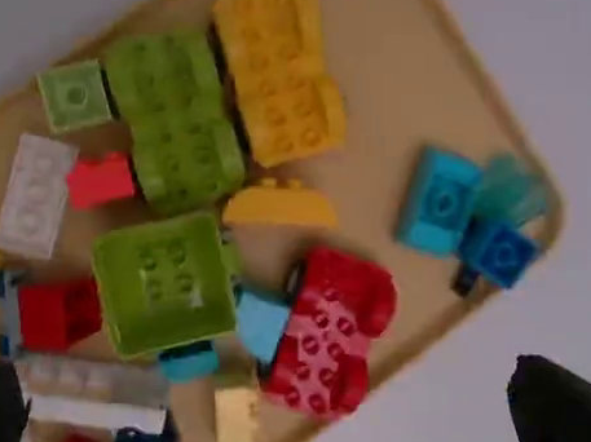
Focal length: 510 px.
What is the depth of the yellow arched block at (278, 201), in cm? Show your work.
Physical size ≈ 5.5 cm
Edges: (229, 200), (330, 204)
Size in the image = √((330 - 229)² + (204 - 200)²) = 101 px
Distance = focal length × physical size / size in the image = 510 × 5.5 / 101 = 27.8 cm
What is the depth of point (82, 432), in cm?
29.4
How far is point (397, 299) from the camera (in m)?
0.319
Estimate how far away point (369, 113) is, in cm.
31.0
